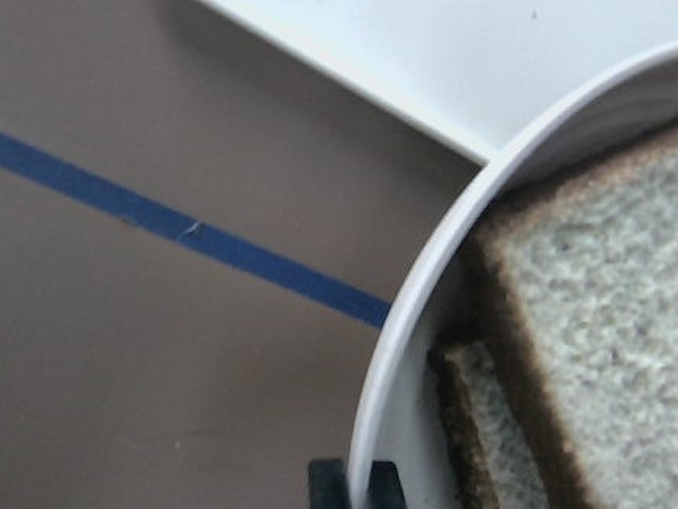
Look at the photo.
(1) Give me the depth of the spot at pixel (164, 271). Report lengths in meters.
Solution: Approx. 0.247 m
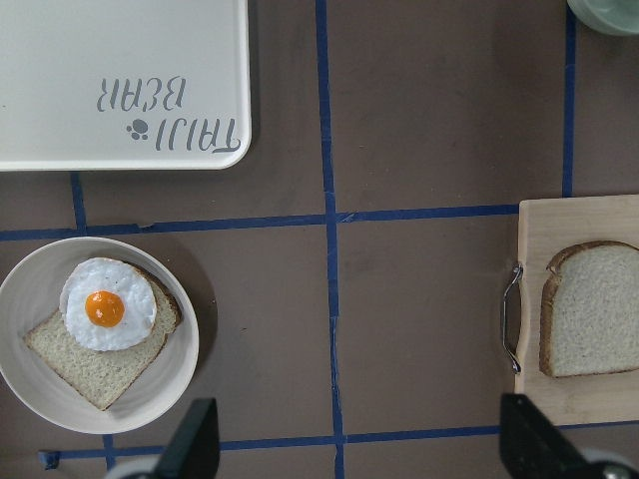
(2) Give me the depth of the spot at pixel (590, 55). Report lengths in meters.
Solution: Approx. 0.443 m
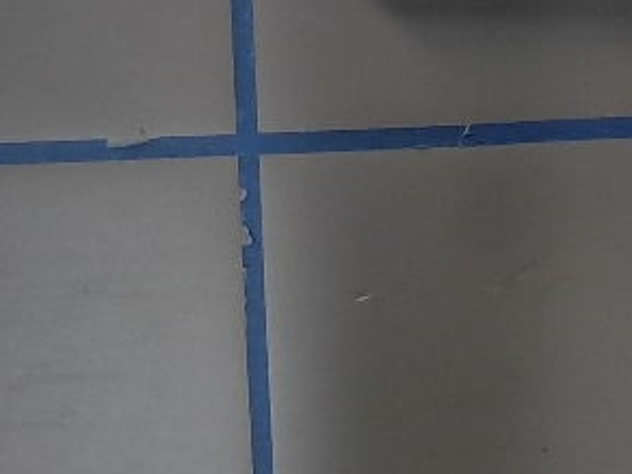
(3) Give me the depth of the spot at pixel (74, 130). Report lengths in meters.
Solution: Approx. 0.470 m
